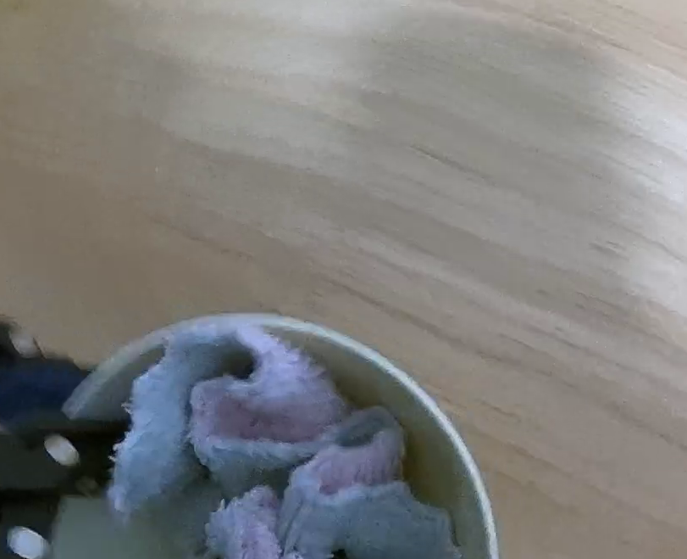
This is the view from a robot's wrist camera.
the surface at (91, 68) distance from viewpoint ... 22.7 cm
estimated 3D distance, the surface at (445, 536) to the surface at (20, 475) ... 8.5 cm
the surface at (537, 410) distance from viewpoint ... 16.6 cm
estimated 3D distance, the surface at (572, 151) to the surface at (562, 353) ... 6.2 cm
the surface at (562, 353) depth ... 16.9 cm
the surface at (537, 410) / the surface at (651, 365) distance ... 3.6 cm
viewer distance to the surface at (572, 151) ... 18.5 cm
